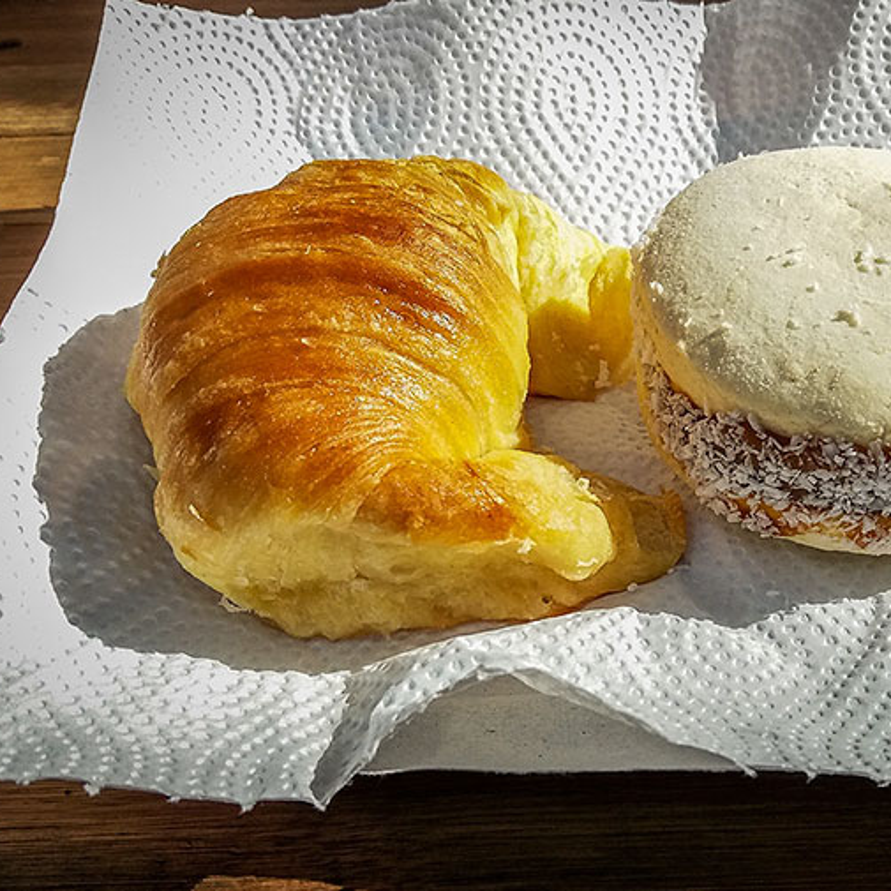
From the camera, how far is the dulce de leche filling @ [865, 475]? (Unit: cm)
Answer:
27.3
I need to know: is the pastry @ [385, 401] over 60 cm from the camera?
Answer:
no
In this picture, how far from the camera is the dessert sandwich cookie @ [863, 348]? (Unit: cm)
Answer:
27.4
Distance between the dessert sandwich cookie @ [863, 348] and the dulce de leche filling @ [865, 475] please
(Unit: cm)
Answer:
1.9
